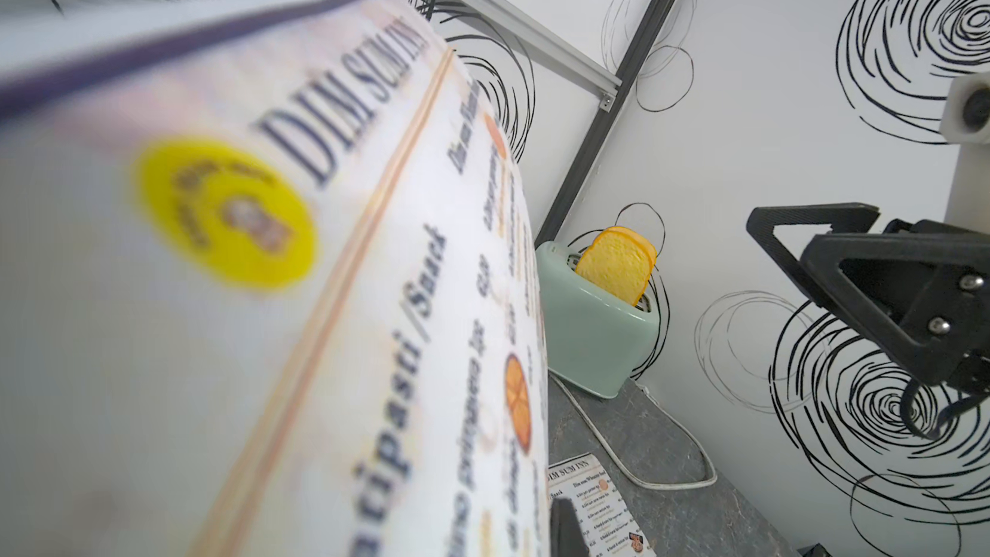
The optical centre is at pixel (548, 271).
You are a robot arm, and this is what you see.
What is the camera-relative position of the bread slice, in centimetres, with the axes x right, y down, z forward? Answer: (10.6, -2.5, 61.1)
